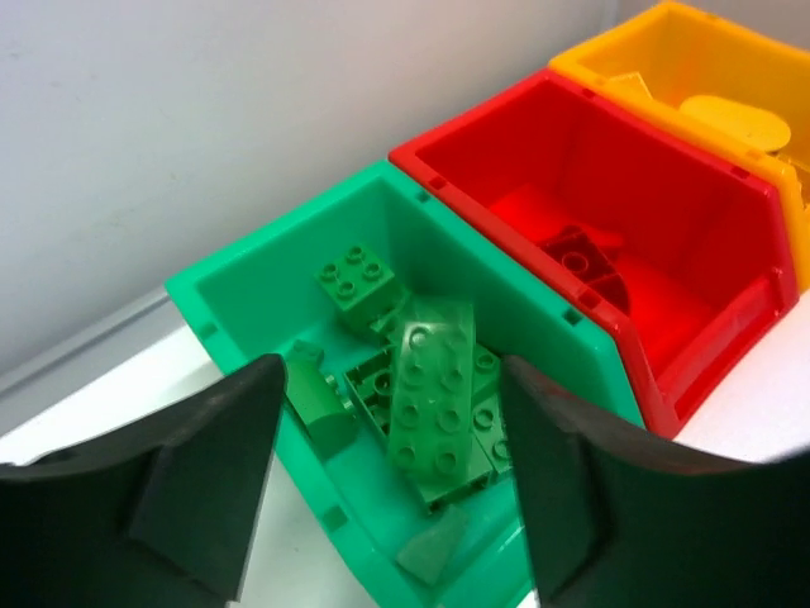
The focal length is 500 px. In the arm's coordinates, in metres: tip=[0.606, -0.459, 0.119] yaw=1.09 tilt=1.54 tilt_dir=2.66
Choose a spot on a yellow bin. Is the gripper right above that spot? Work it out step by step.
Yellow bin: pixel (658, 50)
Spot straight below the gripper: (402, 443)
Offset right in the image ≈ 0.173 m
Offset up in the image ≈ 0.264 m
Image right, in the arm's axes = (cos(yaw), sin(yaw)) = (cos(1.09), sin(1.09)) = (0.462, 0.887)
Image up, in the arm's axes = (-sin(yaw), cos(yaw)) = (-0.887, 0.462)
Move = offset right * image right + offset up * image up = 0.173 * (0.462, 0.887) + 0.264 * (-0.887, 0.462) = (-0.154, 0.275) m
New position = tip + move = (0.606, -0.459) + (-0.154, 0.275) = (0.452, -0.184) m
Length of the move = sqrt((-0.154)^2 + 0.275^2) = 0.315 m
Lined up (within 0.02 m)? 0.315 >= 0.02, so no
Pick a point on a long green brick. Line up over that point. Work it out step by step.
Long green brick: pixel (430, 393)
Spot straight below the gripper: (402, 443)
Offset right in the image ≈ 0.012 m
Offset up in the image ≈ 0.019 m
Image right, in the arm's axes = (cos(yaw), sin(yaw)) = (cos(1.09), sin(1.09)) = (0.462, 0.887)
Image up, in the arm's axes = (-sin(yaw), cos(yaw)) = (-0.887, 0.462)
Move = offset right * image right + offset up * image up = 0.012 * (0.462, 0.887) + 0.019 * (-0.887, 0.462) = (-0.011, 0.019) m
New position = tip + move = (0.606, -0.459) + (-0.011, 0.019) = (0.595, -0.440) m
Length of the move = sqrt((-0.011)^2 + 0.019^2) = 0.022 m
Already lined up (within 0.02 m)? 0.022 >= 0.02, so no
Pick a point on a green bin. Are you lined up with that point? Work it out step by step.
Green bin: pixel (272, 260)
Spot straight below the gripper: (402, 443)
Offset right in the image ≈ -0.059 m
Offset up in the image ≈ 0.078 m
Image right, in the arm's axes = (cos(yaw), sin(yaw)) = (cos(1.09), sin(1.09)) = (0.462, 0.887)
Image up, in the arm's axes = (-sin(yaw), cos(yaw)) = (-0.887, 0.462)
Move = offset right * image right + offset up * image up = -0.059 * (0.462, 0.887) + 0.078 * (-0.887, 0.462) = (-0.096, -0.016) m
New position = tip + move = (0.606, -0.459) + (-0.096, -0.016) = (0.510, -0.475) m
Length of the move = sqrt((-0.096)^2 + (-0.016)^2) = 0.097 m
Lined up (within 0.02 m)? 0.097 >= 0.02, so no
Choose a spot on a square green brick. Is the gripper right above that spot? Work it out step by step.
Square green brick: pixel (357, 278)
Spot straight below the gripper: (402, 443)
Offset right in the image ≈ -0.023 m
Offset up in the image ≈ 0.085 m
Image right, in the arm's axes = (cos(yaw), sin(yaw)) = (cos(1.09), sin(1.09)) = (0.462, 0.887)
Image up, in the arm's axes = (-sin(yaw), cos(yaw)) = (-0.887, 0.462)
Move = offset right * image right + offset up * image up = -0.023 * (0.462, 0.887) + 0.085 * (-0.887, 0.462) = (-0.086, 0.019) m
New position = tip + move = (0.606, -0.459) + (-0.086, 0.019) = (0.520, -0.440) m
Length of the move = sqrt((-0.086)^2 + 0.019^2) = 0.088 m
Lined up (within 0.02 m)? 0.088 >= 0.02, so no
